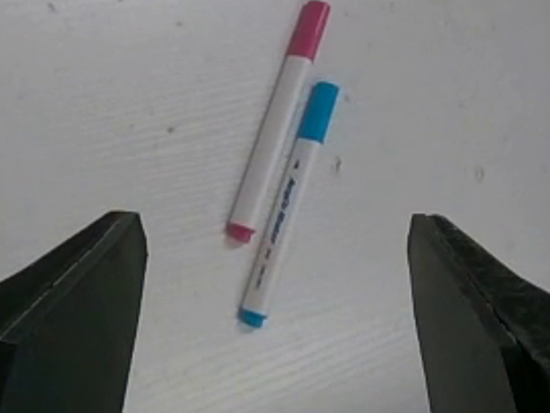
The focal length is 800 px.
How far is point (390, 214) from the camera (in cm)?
41.5
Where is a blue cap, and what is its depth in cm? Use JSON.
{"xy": [324, 96], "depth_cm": 39.5}
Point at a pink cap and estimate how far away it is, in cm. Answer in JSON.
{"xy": [306, 39], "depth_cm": 39.1}
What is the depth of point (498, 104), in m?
0.450
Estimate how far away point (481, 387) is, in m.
0.092
